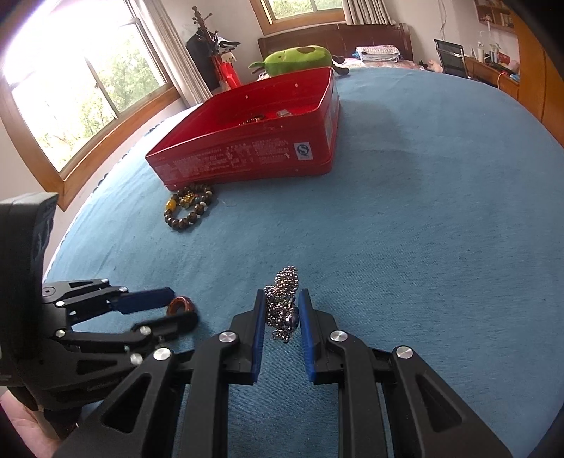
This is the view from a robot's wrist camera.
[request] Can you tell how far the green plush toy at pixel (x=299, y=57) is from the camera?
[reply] Maybe 15.8in.
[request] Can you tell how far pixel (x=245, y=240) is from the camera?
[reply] Maybe 7.4in.
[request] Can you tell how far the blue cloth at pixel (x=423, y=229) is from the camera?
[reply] Maybe 5.6in.
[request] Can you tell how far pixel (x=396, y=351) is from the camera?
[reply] Maybe 2.5in.
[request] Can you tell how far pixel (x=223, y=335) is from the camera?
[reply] Maybe 3.1in.
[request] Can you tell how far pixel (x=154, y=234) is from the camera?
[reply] Maybe 9.4in.
